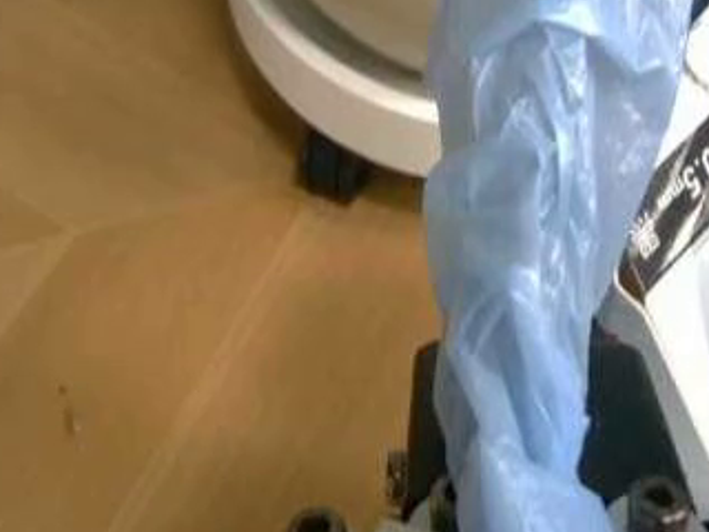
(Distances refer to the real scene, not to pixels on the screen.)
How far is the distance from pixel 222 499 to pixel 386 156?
0.215 meters

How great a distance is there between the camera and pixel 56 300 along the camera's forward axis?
58.1cm

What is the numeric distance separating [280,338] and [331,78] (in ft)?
0.490

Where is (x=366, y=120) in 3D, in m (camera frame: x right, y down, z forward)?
(0.011, -0.078, 0.531)

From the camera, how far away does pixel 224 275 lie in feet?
1.925

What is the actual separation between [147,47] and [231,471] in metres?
0.325

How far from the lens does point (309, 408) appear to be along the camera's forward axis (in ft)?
1.757

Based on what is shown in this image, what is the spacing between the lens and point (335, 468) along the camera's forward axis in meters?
0.514

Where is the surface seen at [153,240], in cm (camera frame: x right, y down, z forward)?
(-15.4, -1.4, 60.2)

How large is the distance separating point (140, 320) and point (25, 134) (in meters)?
0.178

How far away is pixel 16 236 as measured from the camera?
608 mm

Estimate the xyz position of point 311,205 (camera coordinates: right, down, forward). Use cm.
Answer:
(-3.3, -3.7, 61.6)

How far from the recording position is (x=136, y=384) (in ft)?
1.800

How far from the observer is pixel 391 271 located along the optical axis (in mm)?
585

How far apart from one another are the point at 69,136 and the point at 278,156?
17.3 centimetres

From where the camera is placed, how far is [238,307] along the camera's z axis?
22.61 inches

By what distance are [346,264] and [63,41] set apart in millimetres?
312

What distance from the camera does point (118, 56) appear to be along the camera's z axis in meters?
0.691
